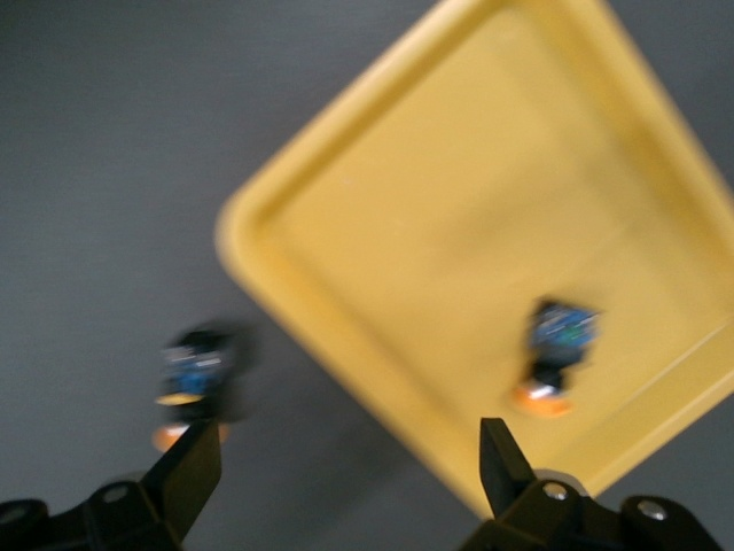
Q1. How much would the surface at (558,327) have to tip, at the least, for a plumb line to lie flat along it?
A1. 73°.

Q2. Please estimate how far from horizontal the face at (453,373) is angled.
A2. 0°.

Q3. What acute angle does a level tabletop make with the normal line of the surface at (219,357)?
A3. 18°.

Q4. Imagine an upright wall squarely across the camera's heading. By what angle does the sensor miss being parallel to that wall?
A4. 76°.

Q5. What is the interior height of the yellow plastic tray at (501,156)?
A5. 0.028 meters.

